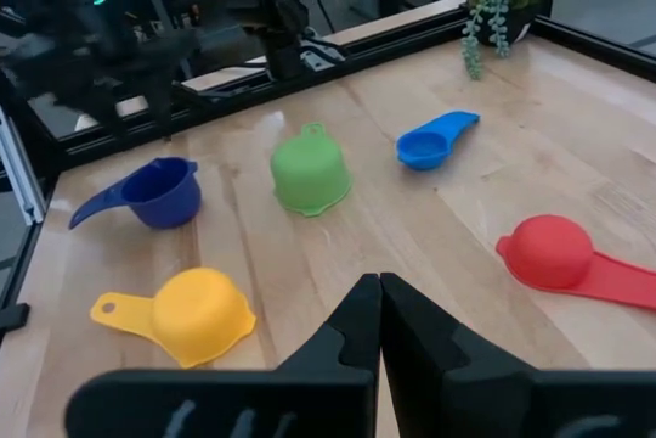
To reach the green cup, which way would the yellow handle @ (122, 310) need to slide across the image, right or left?
=> right
Is the green cup less broad than 5 cm? (Y/N)
=> N
From the yellow handle, which vertical direction in the image leads to the green cup? Say up or down.
=> up
